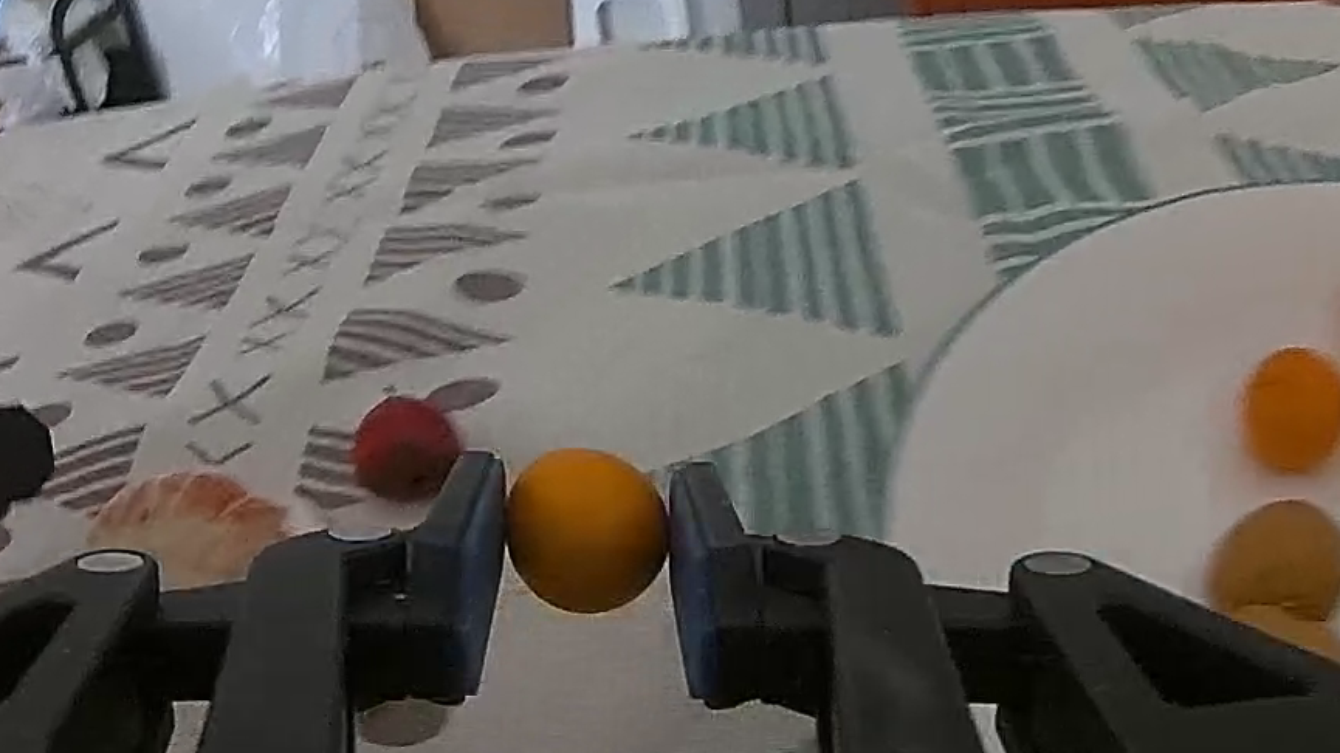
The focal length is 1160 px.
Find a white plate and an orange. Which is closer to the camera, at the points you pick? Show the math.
White plate: at (1074, 417), depth ≈ 21.1 cm
Orange: at (583, 515), depth ≈ 12.0 cm
Depths: 12.0 < 21.1
Closer: orange
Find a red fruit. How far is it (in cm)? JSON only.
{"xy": [403, 445], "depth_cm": 24.9}
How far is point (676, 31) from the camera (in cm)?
166.0
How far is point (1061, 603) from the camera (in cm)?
8.2
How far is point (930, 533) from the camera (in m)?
0.18
